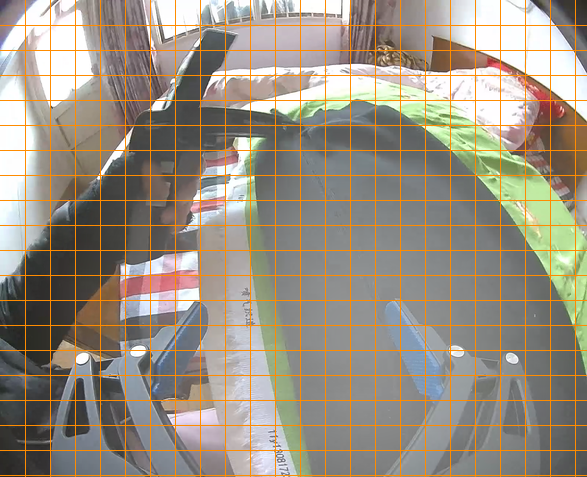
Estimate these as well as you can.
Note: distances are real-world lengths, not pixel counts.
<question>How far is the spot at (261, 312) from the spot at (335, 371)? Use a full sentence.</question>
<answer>The real-world distance between the spot at (261, 312) and the spot at (335, 371) is approximately 54 mm.</answer>
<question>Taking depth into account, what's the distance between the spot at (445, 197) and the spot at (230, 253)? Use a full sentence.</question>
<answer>The actual distance between the spot at (445, 197) and the spot at (230, 253) is close to 173 mm.</answer>
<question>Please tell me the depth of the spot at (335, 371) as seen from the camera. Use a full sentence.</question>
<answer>The camera sees the spot at (335, 371) at a depth of 98 mm.</answer>
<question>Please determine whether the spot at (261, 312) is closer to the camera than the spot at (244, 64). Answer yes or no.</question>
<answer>yes</answer>
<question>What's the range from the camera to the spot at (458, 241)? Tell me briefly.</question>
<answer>The camera depth at the spot at (458, 241) is 130 mm.</answer>
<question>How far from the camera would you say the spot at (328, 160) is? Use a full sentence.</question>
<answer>Measured from the camera, the spot at (328, 160) is 184 mm away.</answer>
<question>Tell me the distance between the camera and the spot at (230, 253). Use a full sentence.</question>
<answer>In this image, the depth of the spot at (230, 253) is roughly 153 mm.</answer>
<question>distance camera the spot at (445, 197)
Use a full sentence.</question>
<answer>Seen from the camera, the spot at (445, 197) lies at a depth of 153 mm.</answer>
